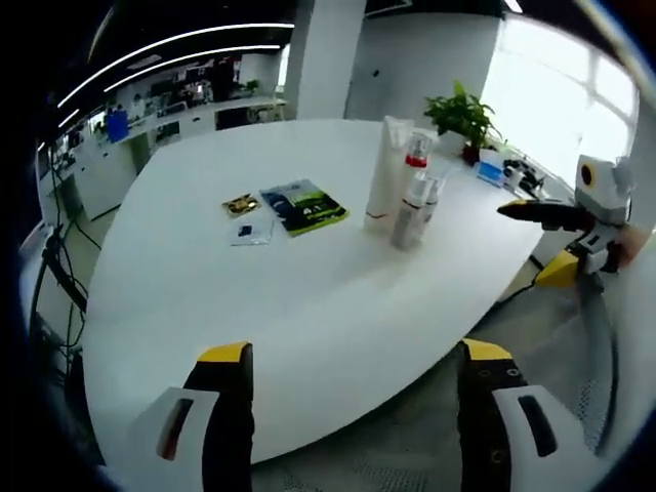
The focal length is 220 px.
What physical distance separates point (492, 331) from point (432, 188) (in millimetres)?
223

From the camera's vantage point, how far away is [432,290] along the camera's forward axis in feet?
0.934

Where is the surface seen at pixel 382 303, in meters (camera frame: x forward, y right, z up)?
(0.259, 0.041, -0.064)

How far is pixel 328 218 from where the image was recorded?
365 millimetres

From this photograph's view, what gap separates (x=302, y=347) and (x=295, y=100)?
112.54 inches

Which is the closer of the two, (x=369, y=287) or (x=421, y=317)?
(x=421, y=317)

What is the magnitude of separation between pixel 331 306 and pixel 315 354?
0.062m

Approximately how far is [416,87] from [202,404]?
3.095 metres

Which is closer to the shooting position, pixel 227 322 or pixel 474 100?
pixel 227 322

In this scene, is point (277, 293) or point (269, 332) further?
point (277, 293)

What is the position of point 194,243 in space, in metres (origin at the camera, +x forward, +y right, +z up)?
(0.279, -0.245, 0.014)

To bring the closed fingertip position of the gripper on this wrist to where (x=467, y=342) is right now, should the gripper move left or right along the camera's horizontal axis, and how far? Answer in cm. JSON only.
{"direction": "right", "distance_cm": 6.8}

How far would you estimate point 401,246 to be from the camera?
0.336m

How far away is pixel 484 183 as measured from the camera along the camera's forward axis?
71.4 cm

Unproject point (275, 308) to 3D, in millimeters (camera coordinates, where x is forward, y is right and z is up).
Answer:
(232, -85, -64)

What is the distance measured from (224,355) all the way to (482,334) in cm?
29.6

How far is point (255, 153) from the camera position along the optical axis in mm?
567

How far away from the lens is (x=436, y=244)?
362 mm

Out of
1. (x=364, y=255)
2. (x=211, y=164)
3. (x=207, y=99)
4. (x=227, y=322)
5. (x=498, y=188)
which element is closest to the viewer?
(x=227, y=322)

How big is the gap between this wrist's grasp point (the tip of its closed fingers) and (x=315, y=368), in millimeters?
97

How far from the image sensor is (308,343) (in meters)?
0.208

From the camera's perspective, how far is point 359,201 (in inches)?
16.69

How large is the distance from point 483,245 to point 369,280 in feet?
0.914

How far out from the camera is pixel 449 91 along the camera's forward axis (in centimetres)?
181.1

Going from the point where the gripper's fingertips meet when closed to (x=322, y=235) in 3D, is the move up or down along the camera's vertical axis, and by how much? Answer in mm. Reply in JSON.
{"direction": "up", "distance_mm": 76}

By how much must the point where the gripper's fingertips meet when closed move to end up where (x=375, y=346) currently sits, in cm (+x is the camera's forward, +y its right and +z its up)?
(9.2, 3.1, -5.2)

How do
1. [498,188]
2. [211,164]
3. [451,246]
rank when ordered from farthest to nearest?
[498,188], [211,164], [451,246]
